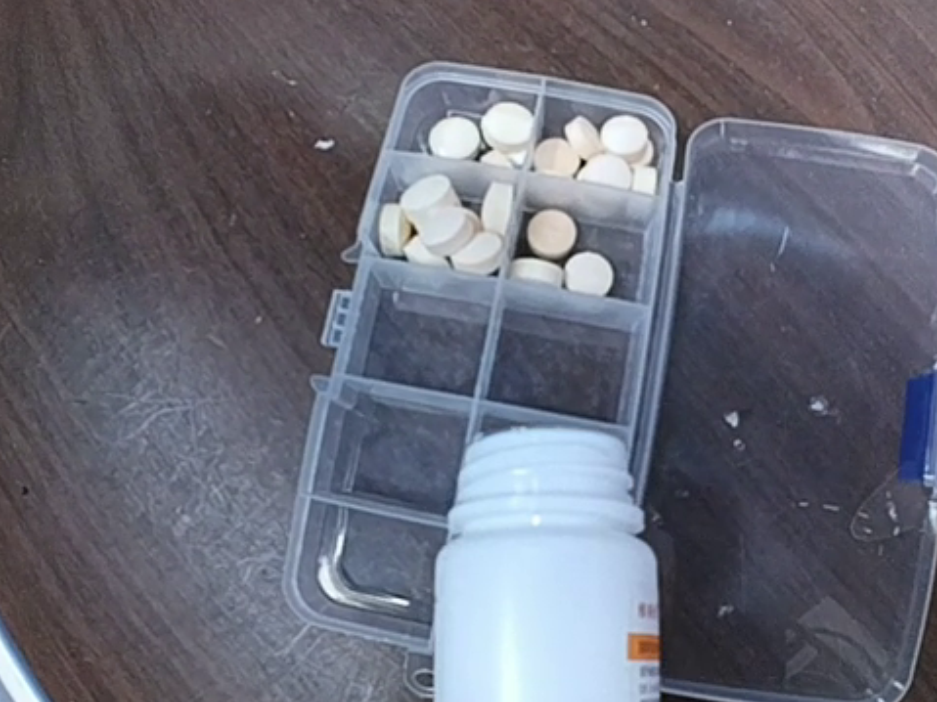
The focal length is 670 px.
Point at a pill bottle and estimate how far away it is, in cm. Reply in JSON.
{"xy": [546, 573], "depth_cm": 8.2}
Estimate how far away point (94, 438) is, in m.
0.142
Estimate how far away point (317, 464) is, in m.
0.131
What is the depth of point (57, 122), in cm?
15.5
